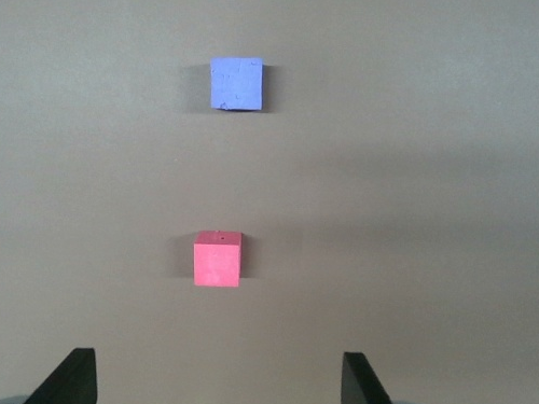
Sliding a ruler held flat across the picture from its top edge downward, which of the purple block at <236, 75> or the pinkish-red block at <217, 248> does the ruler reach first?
The purple block.
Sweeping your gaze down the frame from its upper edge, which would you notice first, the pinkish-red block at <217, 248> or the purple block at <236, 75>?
The purple block.
